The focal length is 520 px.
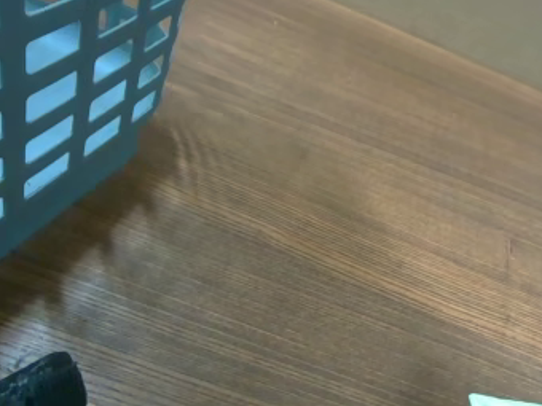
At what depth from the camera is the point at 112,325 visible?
0.255 m

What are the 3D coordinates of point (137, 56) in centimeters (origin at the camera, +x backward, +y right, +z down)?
(-25.2, -6.1, -6.8)

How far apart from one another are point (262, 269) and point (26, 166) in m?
0.129

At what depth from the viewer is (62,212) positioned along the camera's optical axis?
0.971ft

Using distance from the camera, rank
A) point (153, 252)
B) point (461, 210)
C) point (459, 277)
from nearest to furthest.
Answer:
point (153, 252) → point (459, 277) → point (461, 210)

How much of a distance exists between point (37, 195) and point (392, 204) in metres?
0.219

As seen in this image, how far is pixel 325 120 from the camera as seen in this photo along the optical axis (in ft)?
1.354

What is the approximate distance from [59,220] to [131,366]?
9.4 centimetres

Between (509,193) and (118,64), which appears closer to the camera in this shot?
(118,64)

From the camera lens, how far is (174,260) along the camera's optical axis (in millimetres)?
288

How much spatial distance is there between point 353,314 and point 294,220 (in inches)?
2.87

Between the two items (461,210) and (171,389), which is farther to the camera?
(461,210)

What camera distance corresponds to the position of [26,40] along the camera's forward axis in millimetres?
178

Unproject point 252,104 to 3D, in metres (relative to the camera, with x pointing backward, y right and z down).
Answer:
(-0.405, -0.013, -0.076)

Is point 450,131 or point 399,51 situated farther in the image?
point 399,51

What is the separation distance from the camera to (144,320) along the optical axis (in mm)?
260

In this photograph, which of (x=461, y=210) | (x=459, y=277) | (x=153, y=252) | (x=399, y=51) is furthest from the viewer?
(x=399, y=51)

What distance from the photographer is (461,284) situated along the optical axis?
319 millimetres

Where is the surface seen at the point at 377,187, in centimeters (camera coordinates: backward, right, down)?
(-36.8, 7.7, -1.2)

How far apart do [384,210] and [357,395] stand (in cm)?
13.9

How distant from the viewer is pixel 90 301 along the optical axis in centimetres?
26.2

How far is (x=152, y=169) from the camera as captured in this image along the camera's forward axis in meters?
0.332

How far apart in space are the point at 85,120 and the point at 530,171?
14.33 inches
